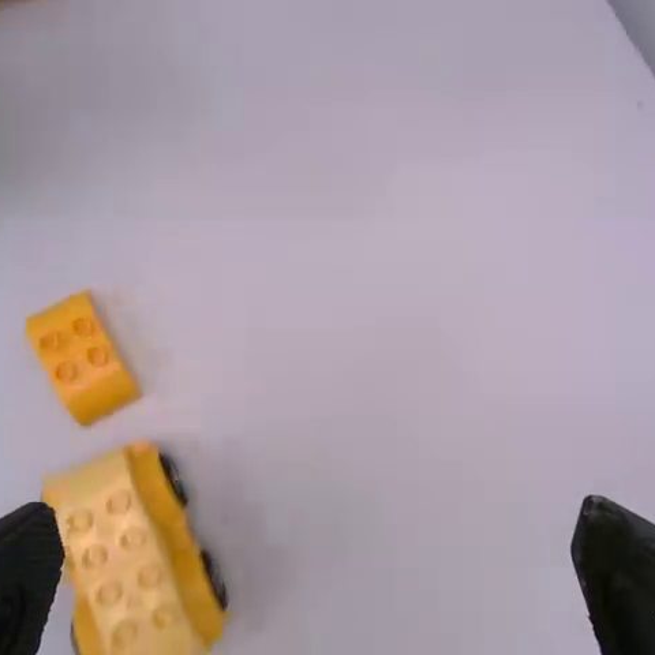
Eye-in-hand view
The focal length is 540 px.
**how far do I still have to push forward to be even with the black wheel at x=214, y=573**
around 3.5 in

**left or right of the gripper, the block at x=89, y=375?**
left

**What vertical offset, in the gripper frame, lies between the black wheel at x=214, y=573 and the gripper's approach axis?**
down 4.6 in

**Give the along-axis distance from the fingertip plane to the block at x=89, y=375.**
around 5.4 in

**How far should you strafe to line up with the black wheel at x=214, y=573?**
left 1.7 in

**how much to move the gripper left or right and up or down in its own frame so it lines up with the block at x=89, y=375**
left 4.0 in, then down 1.9 in

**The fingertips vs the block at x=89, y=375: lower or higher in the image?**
lower

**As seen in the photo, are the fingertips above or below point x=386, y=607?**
above

